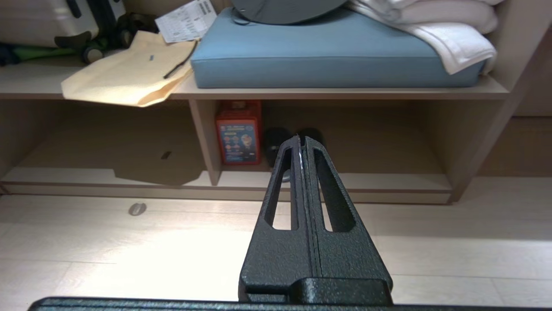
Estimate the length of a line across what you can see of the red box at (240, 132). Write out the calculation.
Actual size ≈ 13.8 cm
Edges: (217, 132), (259, 132)
Apparent size = 259 − 217 = 42 px
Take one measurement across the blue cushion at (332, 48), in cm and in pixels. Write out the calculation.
Actual size ≈ 57.0 cm
Edges: (197, 48), (432, 48)
Apparent size = 432 − 197 = 235 px
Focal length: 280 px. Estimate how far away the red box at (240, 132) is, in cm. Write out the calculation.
Distance from the camera = focal length × actual size / apparent size = 280 × 13.8 / 42 = 92.0 cm
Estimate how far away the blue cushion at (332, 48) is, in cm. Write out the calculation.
Distance from the camera = focal length × actual size / apparent size = 280 × 57.0 / 235 = 67.9 cm
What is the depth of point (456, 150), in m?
0.882
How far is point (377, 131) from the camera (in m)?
1.126
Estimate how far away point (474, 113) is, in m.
0.798
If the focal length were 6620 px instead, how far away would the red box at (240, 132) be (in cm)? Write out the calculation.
Distance from the camera = focal length × actual size / apparent size = 6620 × 13.8 / 42 = 2175.1 cm
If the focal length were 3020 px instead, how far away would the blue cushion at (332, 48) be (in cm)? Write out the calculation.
Distance from the camera = focal length × actual size / apparent size = 3020 × 57.0 / 235 = 732.5 cm
